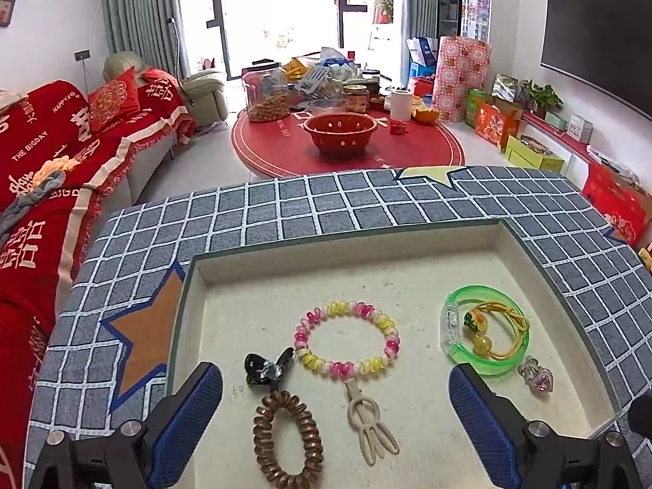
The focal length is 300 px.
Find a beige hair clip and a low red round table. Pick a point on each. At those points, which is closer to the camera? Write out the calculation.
Beige hair clip: at (371, 422), depth ≈ 17.0 cm
Low red round table: at (291, 150), depth ≈ 73.0 cm
Comparison: 17.0 < 73.0
Closer to the camera: beige hair clip
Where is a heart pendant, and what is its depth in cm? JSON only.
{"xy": [538, 381], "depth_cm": 17.2}
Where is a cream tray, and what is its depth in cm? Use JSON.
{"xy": [351, 241], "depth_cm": 25.0}
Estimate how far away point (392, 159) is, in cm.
67.7
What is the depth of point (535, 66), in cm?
152.6
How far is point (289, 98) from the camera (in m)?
0.99
